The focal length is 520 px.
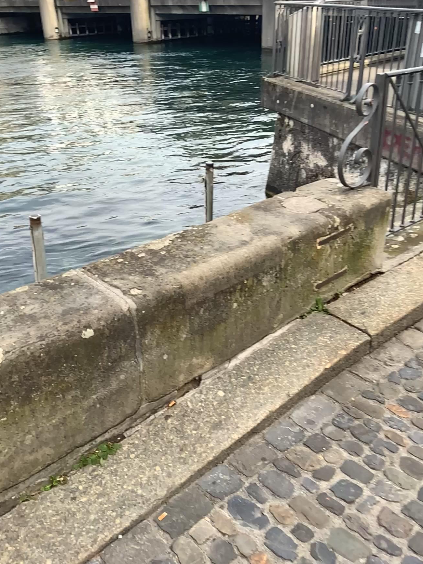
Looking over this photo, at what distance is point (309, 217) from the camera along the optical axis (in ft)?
8.39

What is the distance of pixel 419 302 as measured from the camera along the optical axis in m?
2.66

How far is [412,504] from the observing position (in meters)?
1.72

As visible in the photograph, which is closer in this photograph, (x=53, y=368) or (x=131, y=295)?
(x=53, y=368)

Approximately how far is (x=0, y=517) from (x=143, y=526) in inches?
18.9

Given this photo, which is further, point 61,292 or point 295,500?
point 61,292

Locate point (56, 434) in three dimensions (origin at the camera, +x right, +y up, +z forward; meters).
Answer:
(-0.55, -0.54, 1.84)

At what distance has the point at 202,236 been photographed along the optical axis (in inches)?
91.4

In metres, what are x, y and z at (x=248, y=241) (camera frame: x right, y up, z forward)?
(0.16, 0.18, 2.29)

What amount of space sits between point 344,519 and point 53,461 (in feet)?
3.28

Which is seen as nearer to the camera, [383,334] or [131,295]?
[131,295]

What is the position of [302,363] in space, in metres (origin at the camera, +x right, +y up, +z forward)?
(0.41, -0.36, 2.32)

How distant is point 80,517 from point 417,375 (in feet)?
4.94

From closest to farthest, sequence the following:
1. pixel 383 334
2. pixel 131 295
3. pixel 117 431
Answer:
pixel 131 295 < pixel 117 431 < pixel 383 334

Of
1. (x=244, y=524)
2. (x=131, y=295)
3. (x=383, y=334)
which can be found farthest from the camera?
(x=383, y=334)

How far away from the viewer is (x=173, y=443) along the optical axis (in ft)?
6.42

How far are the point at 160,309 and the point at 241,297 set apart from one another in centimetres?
43

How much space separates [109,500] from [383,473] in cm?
96

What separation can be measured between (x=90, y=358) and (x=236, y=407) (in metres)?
0.66

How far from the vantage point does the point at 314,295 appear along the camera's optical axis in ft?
8.50

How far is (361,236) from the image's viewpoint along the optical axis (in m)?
2.60

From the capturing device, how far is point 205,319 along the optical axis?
2088 mm

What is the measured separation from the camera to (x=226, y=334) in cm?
224
